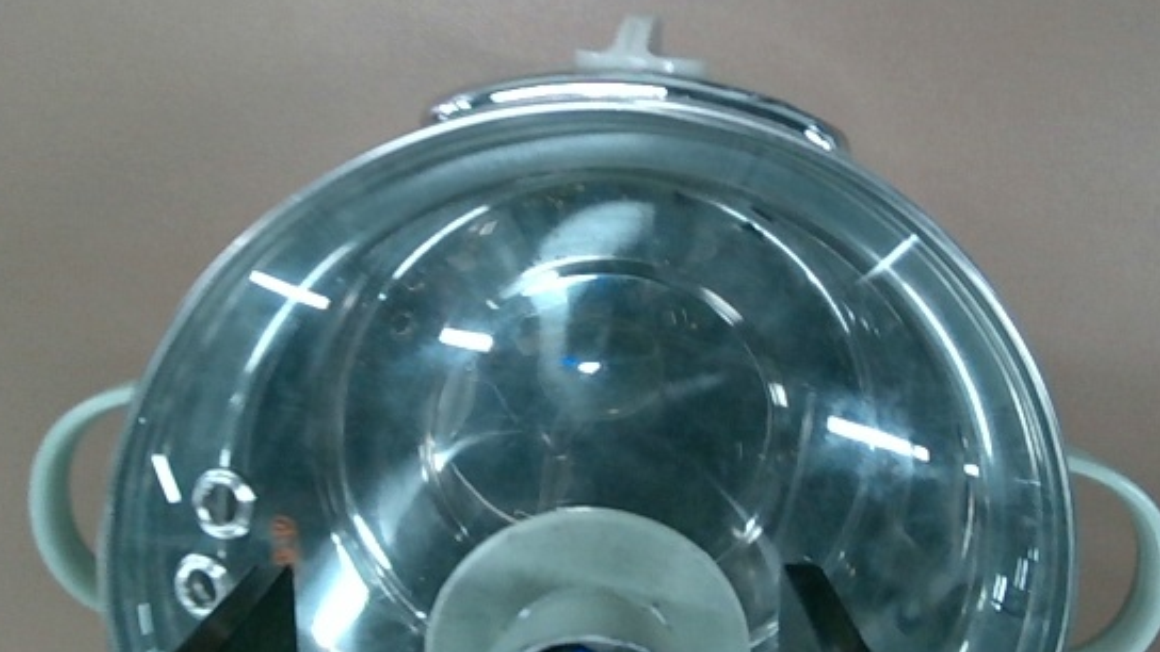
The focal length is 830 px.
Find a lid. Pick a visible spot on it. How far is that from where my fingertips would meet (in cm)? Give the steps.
Where the fingertips would meet: pixel (539, 583), depth ~ 16.4 cm
Lid: pixel (610, 292), depth ~ 21.6 cm
Forward = object depth - fingertip depth = 21.6 - 16.4 = 5.2 cm
Right of the fingertips ~ 1.6 cm
Down from the fingertips ~ -5.7 cm
Distance = sqrt(forward**2 + right**2 + down**2) = sqrt(5.2**2 + 1.6**2 + (-5.7)**2) = 7.9 cm
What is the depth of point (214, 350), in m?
0.20
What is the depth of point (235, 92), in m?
0.32
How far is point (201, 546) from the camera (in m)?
0.21
